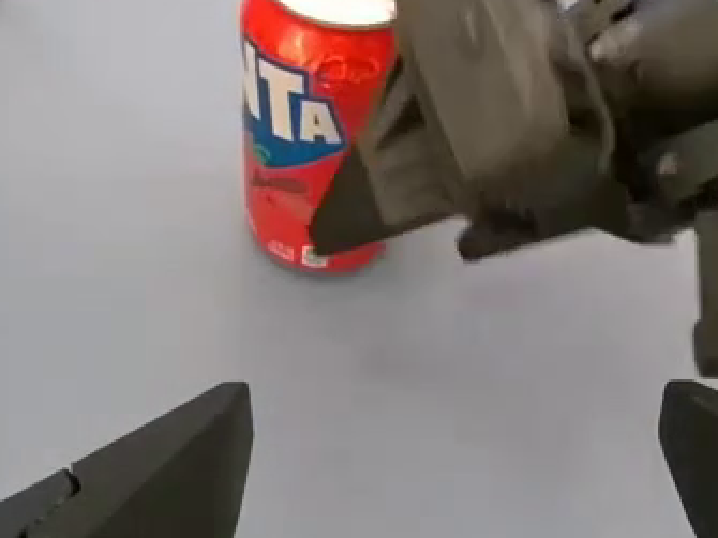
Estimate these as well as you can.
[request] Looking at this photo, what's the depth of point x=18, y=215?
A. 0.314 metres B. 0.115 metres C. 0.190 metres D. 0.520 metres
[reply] A
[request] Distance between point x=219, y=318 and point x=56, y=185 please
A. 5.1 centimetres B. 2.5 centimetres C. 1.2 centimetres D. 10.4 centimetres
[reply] D
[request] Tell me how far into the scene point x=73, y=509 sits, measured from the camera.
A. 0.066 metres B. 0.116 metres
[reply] A
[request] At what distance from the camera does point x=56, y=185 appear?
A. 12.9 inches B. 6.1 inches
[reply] A
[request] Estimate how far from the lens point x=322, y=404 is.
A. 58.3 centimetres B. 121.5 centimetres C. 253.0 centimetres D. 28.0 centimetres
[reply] D
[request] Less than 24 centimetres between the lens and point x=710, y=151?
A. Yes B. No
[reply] A
